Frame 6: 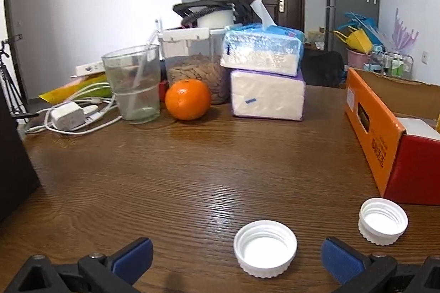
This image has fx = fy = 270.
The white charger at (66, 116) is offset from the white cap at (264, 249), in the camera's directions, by 11.4 inches to the left, 5.5 inches up and 7.3 inches forward.
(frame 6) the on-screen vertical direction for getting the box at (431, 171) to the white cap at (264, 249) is down
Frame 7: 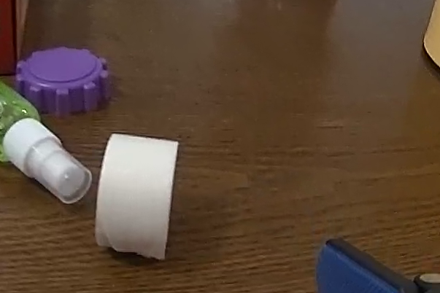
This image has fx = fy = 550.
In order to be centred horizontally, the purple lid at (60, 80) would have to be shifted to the right.
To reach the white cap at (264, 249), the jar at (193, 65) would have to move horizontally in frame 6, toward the right.
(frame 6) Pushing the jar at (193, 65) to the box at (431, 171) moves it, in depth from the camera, closer
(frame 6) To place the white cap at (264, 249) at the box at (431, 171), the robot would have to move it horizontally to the right in the image.
